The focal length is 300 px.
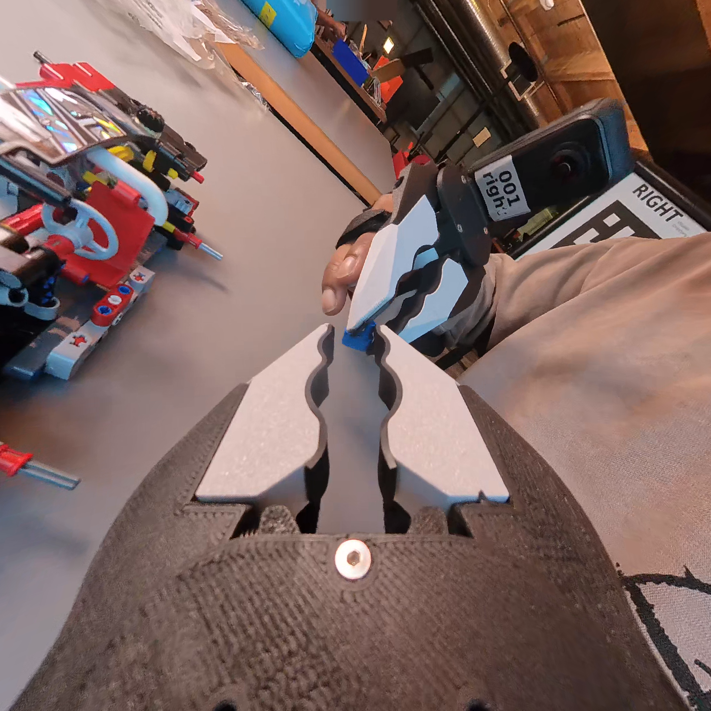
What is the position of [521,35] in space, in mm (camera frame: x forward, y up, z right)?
(4601, 4938, 2568)

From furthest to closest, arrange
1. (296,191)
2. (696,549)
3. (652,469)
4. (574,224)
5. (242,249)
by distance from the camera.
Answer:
(574,224) > (296,191) > (242,249) > (652,469) > (696,549)

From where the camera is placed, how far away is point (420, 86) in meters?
4.696

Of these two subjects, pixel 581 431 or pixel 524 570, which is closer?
pixel 524 570

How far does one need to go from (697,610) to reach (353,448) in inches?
7.55

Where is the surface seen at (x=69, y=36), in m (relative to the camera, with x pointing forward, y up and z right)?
(0.256, 0.274, -0.245)

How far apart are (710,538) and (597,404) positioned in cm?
8.7

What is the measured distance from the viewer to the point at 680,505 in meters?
0.168

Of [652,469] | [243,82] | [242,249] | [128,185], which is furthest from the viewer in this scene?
[243,82]

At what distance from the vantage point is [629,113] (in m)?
3.911

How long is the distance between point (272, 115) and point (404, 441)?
0.654 metres

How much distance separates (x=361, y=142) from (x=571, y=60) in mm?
5925

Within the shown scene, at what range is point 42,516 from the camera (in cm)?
10.1

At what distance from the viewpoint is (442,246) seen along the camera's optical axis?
20.6cm

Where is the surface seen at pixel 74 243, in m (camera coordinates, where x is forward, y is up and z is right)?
(0.108, 0.040, -0.101)

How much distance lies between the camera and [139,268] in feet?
0.526

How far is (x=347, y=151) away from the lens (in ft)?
1.988

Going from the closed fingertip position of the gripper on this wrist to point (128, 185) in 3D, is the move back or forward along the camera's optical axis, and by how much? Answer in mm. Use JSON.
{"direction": "back", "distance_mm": 24}

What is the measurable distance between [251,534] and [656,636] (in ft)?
0.707

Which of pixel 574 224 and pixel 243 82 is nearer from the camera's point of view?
pixel 243 82

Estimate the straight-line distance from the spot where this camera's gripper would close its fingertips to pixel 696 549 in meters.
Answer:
0.213

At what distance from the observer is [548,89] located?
480.9 cm

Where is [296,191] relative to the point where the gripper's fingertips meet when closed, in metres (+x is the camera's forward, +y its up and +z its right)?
(0.261, 0.213, -0.082)

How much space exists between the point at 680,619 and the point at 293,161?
60.4 centimetres

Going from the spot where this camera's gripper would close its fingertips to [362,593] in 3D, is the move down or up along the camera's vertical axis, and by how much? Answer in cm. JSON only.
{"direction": "down", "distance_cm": 5.1}

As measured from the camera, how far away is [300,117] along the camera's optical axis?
53.6cm

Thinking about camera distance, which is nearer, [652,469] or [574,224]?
[652,469]
